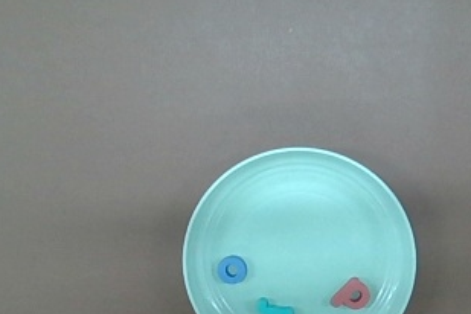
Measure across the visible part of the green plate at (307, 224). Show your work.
Real size ≈ 19.7 cm
Edge pixels: (183, 260), (415, 260)
Size in the image = 415 - 183 = 232 px
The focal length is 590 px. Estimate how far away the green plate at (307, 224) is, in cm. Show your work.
Depth = focal length × real size / size in the image = 590 × 19.7 / 232 = 50.1 cm
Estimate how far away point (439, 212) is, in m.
0.516
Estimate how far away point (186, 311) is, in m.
0.539
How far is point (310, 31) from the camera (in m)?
0.488
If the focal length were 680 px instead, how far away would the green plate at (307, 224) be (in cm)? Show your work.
Depth = focal length × real size / size in the image = 680 × 19.7 / 232 = 57.7 cm
